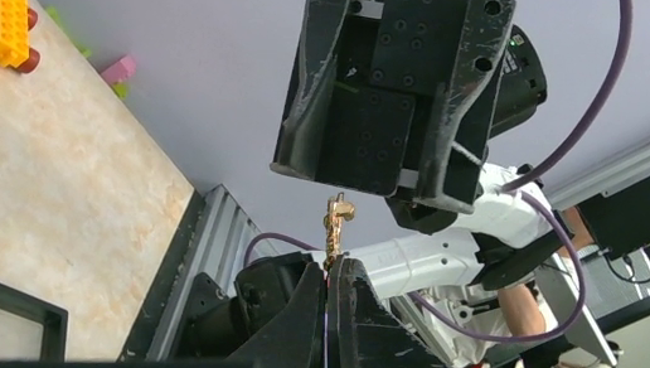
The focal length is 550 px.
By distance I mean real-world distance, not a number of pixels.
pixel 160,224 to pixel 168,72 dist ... 24.4 cm
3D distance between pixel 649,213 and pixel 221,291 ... 75.5 cm
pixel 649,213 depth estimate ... 94.2 cm
